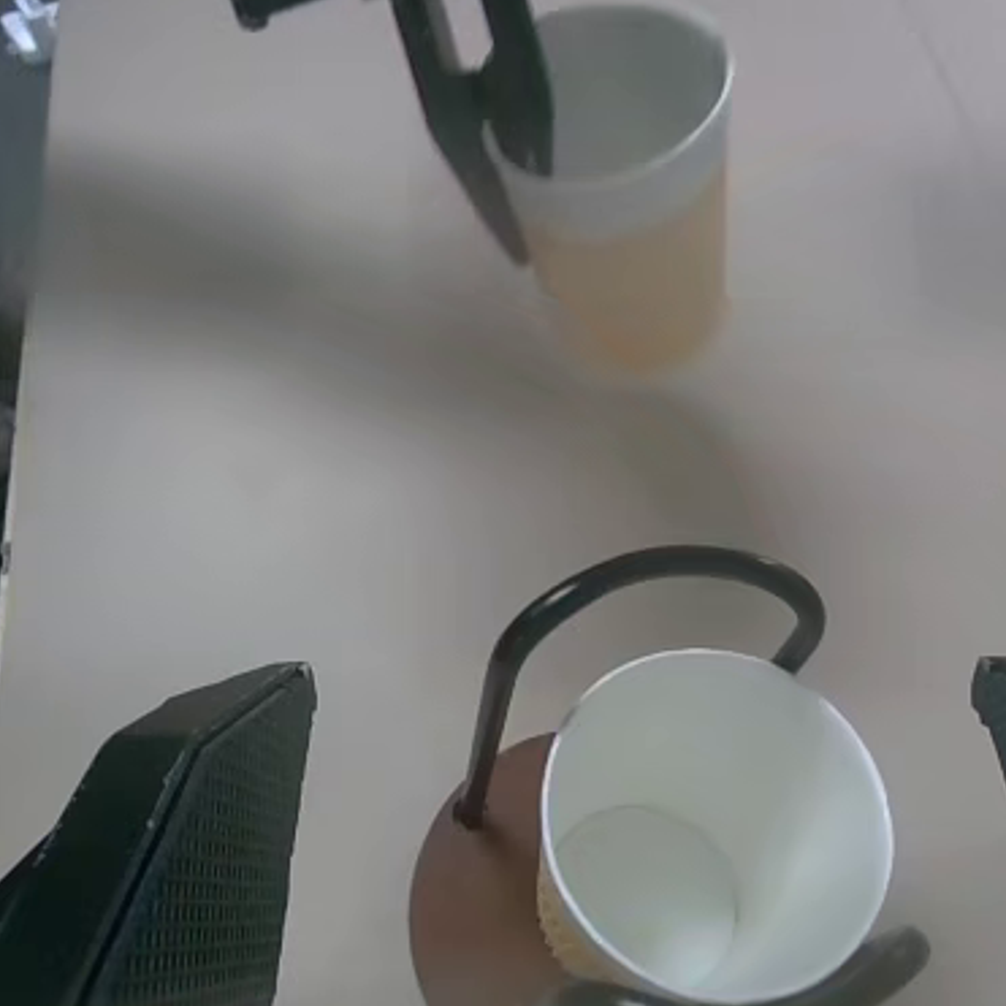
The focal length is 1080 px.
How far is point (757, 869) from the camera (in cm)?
28.9
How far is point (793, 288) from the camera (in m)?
0.410
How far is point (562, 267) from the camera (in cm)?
30.7
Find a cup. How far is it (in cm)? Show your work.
Location: (627, 218)
Opposite edges: (602, 358), (614, 5)
Apparent size = sqrt((614 - 602)**2 + (358 - 5)**2) = 353 px
Physical size ~ 10.1 cm
Distance from the camera = focal length * physical size / apparent size = 1080 * 10.1 / 353 = 30.9 cm
